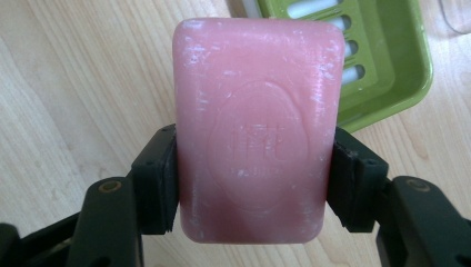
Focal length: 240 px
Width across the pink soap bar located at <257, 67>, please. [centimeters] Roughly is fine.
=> 5 cm or so.
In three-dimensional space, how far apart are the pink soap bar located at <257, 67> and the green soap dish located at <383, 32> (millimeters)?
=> That's roughly 141 mm.
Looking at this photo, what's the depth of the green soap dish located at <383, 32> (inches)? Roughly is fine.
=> I'd estimate 6 in.
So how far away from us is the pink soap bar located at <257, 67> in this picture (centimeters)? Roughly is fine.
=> 6 cm or so.
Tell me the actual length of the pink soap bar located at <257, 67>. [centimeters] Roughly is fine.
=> I'd put the pink soap bar located at <257, 67> at 7 cm.
